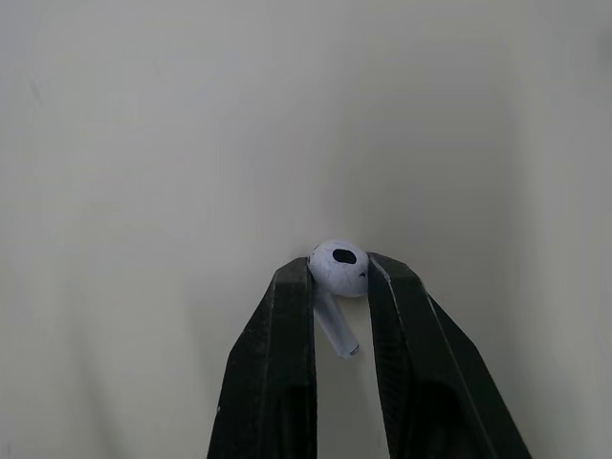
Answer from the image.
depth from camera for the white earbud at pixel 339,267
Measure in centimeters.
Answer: That's 9.0 cm.
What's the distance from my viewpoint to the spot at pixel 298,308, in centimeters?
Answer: Roughly 7.1 cm.
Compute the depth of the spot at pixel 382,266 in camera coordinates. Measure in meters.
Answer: That's 0.086 m.
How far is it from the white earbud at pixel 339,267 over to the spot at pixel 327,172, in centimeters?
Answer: My estimate is 2.8 cm.
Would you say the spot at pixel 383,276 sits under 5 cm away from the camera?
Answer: nope
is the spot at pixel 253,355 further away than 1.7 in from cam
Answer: yep
